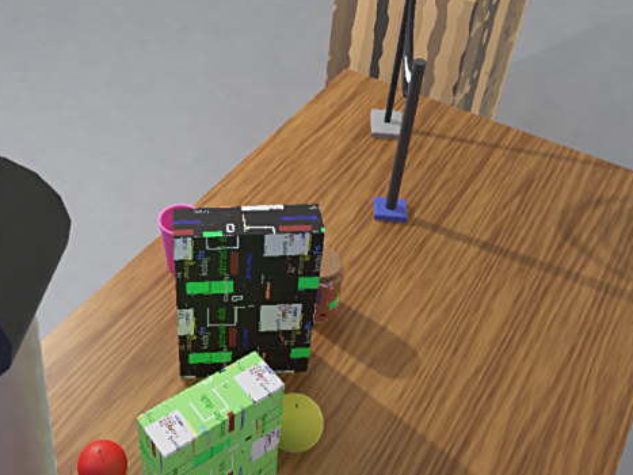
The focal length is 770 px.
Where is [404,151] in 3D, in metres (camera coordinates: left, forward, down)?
(-0.155, 1.381, -0.153)

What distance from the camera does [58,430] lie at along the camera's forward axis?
108.2 cm

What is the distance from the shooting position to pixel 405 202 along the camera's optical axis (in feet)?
4.910

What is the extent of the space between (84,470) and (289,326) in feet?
1.114

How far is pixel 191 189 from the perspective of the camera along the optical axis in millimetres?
2914

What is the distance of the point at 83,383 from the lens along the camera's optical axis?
1144mm

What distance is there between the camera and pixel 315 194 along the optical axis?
1.512m

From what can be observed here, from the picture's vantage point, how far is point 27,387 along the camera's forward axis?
0.545 meters

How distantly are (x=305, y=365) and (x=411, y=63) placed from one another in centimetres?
56.5

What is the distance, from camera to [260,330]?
1116mm

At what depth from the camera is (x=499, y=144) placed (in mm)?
1686

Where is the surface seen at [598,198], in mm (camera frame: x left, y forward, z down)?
(-555, 1578, -77)

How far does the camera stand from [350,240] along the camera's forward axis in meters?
1.425

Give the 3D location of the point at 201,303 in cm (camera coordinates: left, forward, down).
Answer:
(15.9, 105.8, 9.0)
